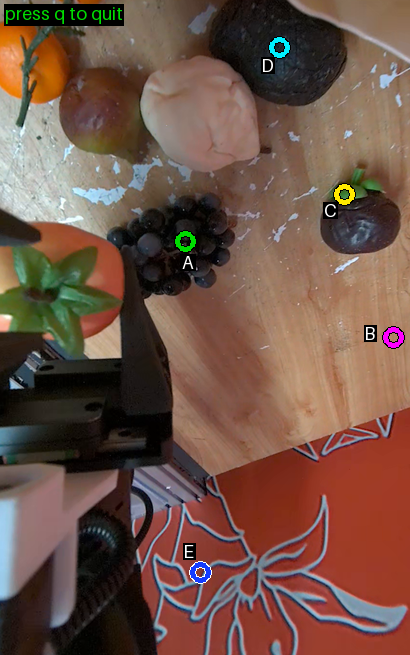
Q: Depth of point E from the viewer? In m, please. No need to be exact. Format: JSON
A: {"result_m": 0.65}
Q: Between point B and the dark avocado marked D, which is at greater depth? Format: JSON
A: {"result": "point B"}
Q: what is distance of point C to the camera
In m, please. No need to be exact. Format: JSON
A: {"result_m": 0.26}
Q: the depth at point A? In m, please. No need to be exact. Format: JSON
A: {"result_m": 0.26}
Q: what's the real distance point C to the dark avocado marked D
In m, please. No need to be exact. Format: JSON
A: {"result_m": 0.12}
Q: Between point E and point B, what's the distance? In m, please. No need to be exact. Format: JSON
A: {"result_m": 0.53}
